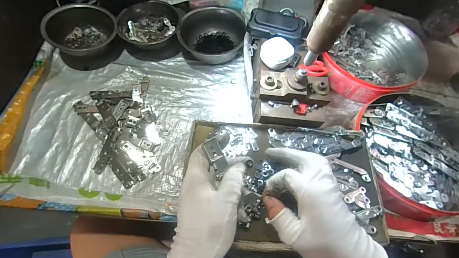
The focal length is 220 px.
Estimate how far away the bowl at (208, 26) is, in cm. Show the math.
Edges: (176, 32), (245, 32)
Actual size ≈ 16.9 cm
Apparent size = 245 - 176 = 69 px
Distance from the camera = focal length * actual size / apparent size = 220 * 16.9 / 69 = 53.9 cm
